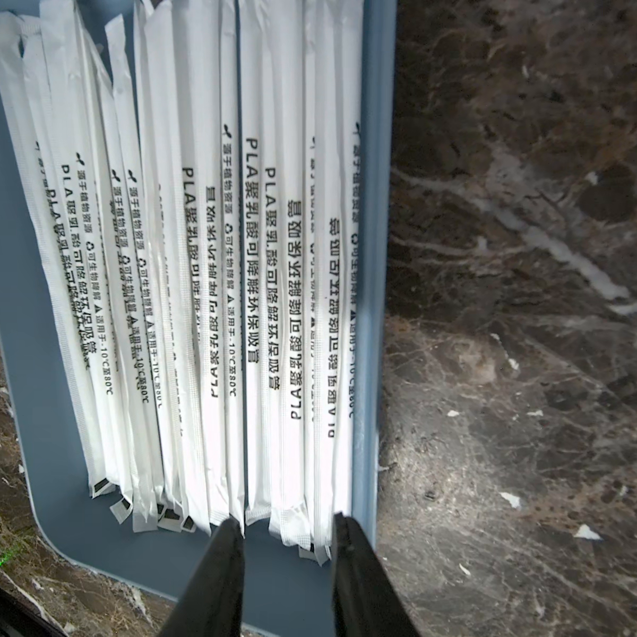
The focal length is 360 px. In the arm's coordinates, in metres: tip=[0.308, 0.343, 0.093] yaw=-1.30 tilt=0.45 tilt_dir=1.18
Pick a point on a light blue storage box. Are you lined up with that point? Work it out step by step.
Light blue storage box: at (286, 598)
Where the gripper would land: (343, 417)
Gap right in the picture: about -0.020 m
Gap up in the picture: about -0.083 m
Picture right, in the arm's axes = (cos(yaw), sin(yaw)) = (cos(-1.30), sin(-1.30)) = (0.267, -0.964)
Picture up, in the arm's axes = (-sin(yaw), cos(yaw)) = (0.964, 0.267)
Move = gap right * picture right + gap up * picture up = -0.020 * (0.267, -0.964) + (-0.083) * (0.964, 0.267) = (-0.085, -0.003) m
Goal = tip + move = (0.308, 0.343) + (-0.085, -0.003) = (0.223, 0.340) m
Length of the move = sqrt((-0.085)^2 + (-0.003)^2) = 0.085 m
Lined up (within 0.02 m)? 0.085 >= 0.02, so no
